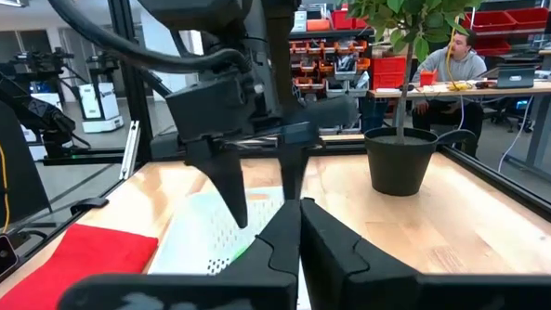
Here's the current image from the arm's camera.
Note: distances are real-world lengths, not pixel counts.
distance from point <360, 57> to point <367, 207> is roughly 1802 mm
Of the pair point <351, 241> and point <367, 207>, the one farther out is point <367, 207>.
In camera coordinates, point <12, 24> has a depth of 3949 mm.
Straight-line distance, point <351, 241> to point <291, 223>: 18 mm.
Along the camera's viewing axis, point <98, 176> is 2787 mm out.
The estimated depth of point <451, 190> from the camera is 528 mm.
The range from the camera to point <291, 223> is 82 mm.
